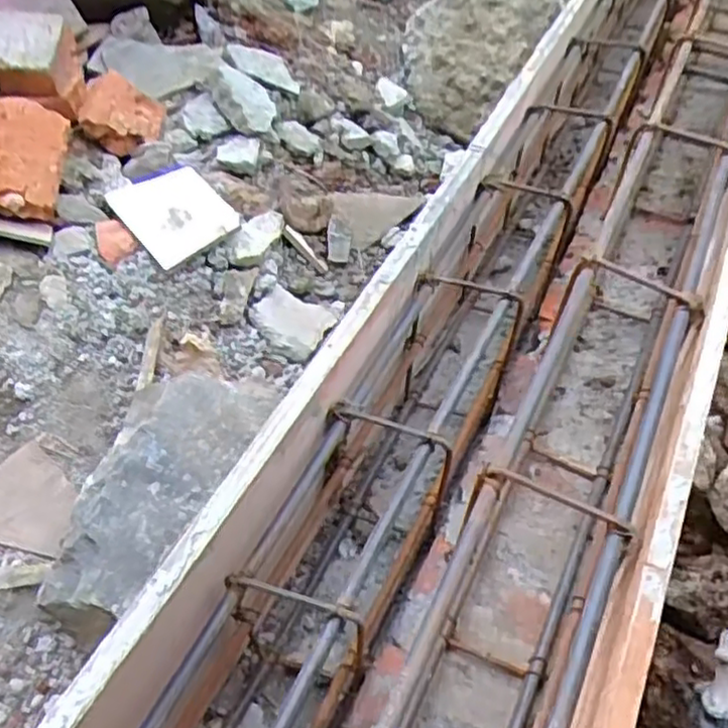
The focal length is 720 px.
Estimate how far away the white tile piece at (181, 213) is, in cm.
78.2
